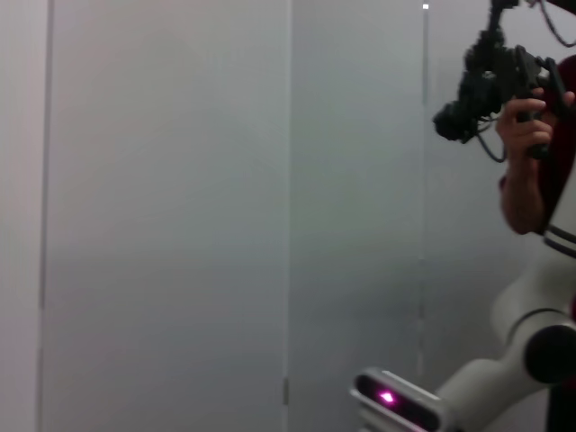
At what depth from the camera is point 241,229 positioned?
34.41 inches

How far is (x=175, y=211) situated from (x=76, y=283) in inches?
7.09

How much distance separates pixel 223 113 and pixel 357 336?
76.3cm

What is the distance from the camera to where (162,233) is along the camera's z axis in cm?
85.1

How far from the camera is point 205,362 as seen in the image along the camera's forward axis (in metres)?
0.860

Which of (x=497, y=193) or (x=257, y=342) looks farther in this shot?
(x=497, y=193)

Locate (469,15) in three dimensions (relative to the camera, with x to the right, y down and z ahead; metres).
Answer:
(0.480, -0.521, 1.420)

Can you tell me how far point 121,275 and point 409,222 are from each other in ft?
2.675

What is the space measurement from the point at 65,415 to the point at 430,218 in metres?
0.964

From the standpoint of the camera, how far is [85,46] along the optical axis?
833 mm

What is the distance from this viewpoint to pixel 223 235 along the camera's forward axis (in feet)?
2.851

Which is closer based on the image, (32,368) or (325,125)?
(32,368)

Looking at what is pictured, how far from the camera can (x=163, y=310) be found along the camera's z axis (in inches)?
33.44

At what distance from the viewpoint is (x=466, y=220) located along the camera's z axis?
4.599ft

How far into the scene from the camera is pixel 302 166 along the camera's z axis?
1.419 meters

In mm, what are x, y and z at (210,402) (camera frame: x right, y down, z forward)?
(-112, 288, 861)
